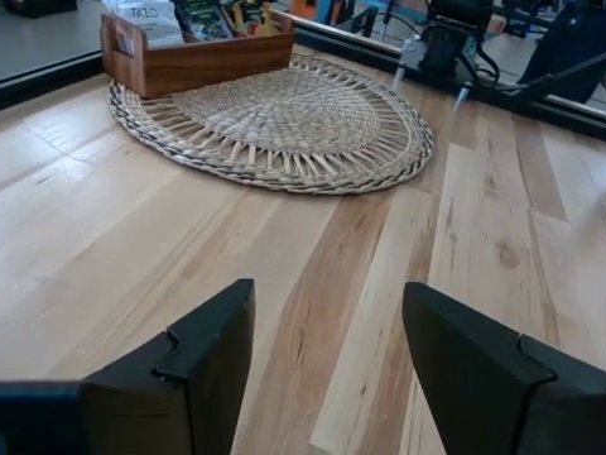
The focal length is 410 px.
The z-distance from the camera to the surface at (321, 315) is 264 millimetres.
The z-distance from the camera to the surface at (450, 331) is 81 millimetres.
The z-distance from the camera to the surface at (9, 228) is 269 millimetres.
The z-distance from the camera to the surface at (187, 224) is 305 millimetres.
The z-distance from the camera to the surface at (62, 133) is 365 millimetres.
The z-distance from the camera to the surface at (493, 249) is 356 millimetres.
